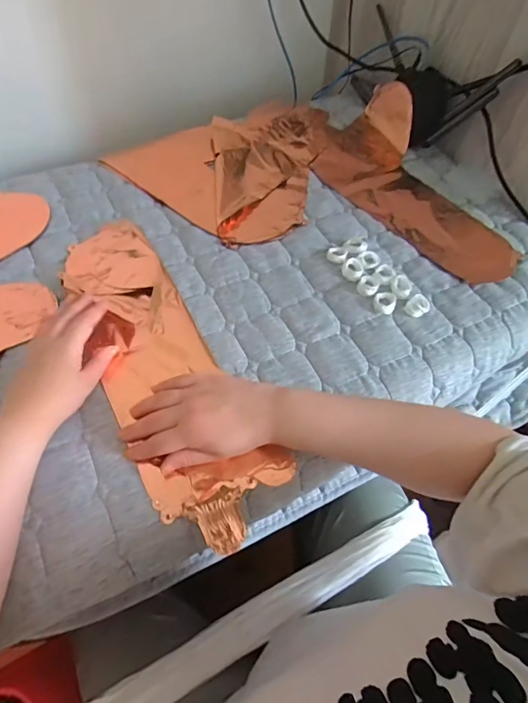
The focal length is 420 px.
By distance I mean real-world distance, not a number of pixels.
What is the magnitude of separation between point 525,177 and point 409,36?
0.305m

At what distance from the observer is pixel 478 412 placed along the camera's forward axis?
0.711 meters

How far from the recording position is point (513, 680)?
227 millimetres

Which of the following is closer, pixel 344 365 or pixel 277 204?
pixel 344 365

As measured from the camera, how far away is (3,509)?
35.7 centimetres

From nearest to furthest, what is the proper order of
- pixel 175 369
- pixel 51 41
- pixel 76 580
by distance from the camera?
pixel 76 580 < pixel 175 369 < pixel 51 41

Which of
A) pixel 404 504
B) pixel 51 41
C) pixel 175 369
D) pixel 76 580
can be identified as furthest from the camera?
pixel 51 41

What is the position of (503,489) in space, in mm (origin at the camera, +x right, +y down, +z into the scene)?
(204, 117, 355)

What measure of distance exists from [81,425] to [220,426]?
0.521 feet

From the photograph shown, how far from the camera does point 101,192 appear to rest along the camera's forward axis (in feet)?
2.094

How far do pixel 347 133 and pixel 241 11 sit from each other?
26.9 cm

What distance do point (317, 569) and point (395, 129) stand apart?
69.8cm

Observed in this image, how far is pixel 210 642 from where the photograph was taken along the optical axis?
0.534 m

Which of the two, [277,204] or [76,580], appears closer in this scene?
[76,580]

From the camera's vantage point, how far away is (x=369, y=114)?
2.450ft

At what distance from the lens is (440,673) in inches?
10.19

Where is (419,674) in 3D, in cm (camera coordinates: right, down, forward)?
(9.9, 20.6, 26.7)

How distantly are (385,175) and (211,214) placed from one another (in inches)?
12.75

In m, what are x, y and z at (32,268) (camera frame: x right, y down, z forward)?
(-0.313, -0.113, 0.566)

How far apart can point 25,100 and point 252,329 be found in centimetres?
59.7

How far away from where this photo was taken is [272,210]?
2.073ft

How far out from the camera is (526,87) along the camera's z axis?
0.559m

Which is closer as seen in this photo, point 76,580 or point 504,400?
point 76,580
